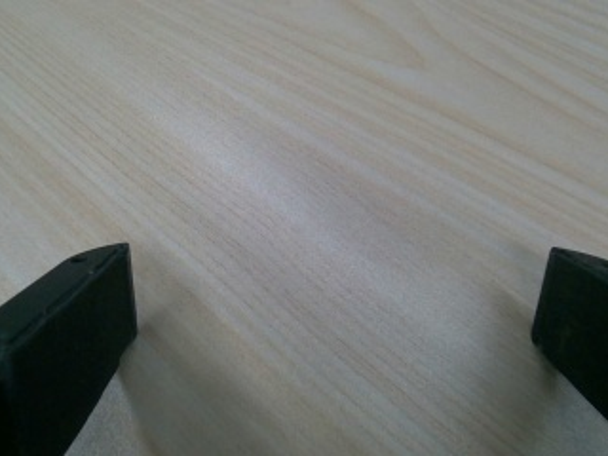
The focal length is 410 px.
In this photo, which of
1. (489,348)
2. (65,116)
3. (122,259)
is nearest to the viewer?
(122,259)

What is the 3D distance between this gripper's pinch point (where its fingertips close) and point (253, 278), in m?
0.02

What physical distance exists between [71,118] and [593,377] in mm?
148

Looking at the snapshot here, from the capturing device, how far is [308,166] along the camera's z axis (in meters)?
0.12

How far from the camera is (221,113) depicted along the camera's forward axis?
127 millimetres

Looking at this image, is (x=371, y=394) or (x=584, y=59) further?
(x=584, y=59)

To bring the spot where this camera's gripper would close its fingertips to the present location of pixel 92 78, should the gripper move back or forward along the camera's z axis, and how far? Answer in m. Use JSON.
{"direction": "forward", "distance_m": 0.021}

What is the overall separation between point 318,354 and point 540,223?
0.07 meters

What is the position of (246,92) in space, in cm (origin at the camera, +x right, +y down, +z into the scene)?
(-1.9, -4.3, 13.1)

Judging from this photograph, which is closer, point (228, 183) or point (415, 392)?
point (415, 392)

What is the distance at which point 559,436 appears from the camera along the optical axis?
3.51 inches

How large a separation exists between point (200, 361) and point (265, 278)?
0.03 metres

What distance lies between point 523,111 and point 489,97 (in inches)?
0.43

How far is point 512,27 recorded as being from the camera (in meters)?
0.15

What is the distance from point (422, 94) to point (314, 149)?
4.1 cm

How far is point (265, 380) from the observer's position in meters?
0.09

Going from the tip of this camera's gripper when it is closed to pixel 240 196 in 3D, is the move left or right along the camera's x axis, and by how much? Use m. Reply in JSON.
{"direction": "left", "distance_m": 0.023}

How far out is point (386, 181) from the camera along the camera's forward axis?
4.61 inches

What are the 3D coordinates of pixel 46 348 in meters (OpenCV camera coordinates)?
(-0.034, 0.016, 0.053)

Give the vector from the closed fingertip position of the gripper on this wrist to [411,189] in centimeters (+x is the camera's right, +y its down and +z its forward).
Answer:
(2.4, -1.9, 0.4)

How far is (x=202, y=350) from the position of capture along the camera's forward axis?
0.10 meters

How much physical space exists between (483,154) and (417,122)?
0.02m

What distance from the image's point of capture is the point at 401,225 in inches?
4.37

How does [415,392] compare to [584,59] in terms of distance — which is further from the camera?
[584,59]

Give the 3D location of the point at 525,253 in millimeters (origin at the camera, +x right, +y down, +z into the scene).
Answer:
(57, 7, 108)

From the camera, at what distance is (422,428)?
8.9cm

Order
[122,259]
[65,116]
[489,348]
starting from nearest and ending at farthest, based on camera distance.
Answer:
[122,259]
[489,348]
[65,116]
